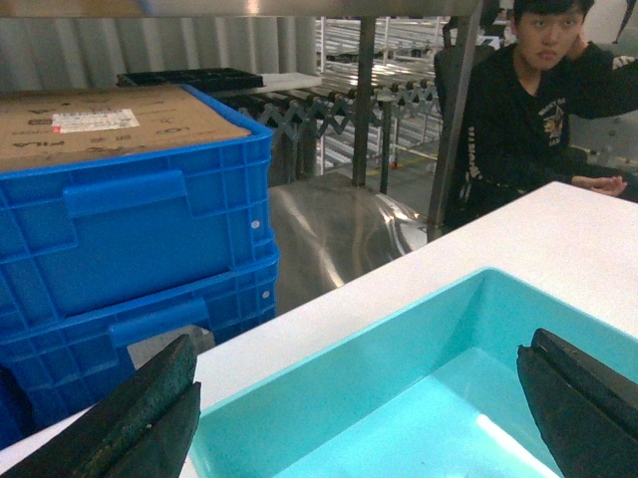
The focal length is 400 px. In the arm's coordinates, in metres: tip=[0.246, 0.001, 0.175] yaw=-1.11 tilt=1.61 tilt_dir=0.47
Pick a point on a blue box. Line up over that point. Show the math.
Blue box: pixel (399, 330)
Where the gripper would land: below the picture
Error right in the picture ≈ 0.050 m
Error up in the picture ≈ 0.189 m
Picture right, in the arm's axes = (cos(yaw), sin(yaw)) = (cos(-1.11), sin(-1.11)) = (0.445, -0.896)
Picture up, in the arm's axes = (-sin(yaw), cos(yaw)) = (0.896, 0.445)
Move = error right × picture right + error up × picture up = 0.050 × (0.445, -0.896) + 0.189 × (0.896, 0.445) = (0.192, 0.039) m
Goal = tip + move = (0.246, 0.001) + (0.192, 0.039) = (0.438, 0.040) m
Length of the move = √(0.192² + 0.039²) = 0.196 m
Already lined up (within 0.02 m)? 0.196 ≥ 0.02, so no
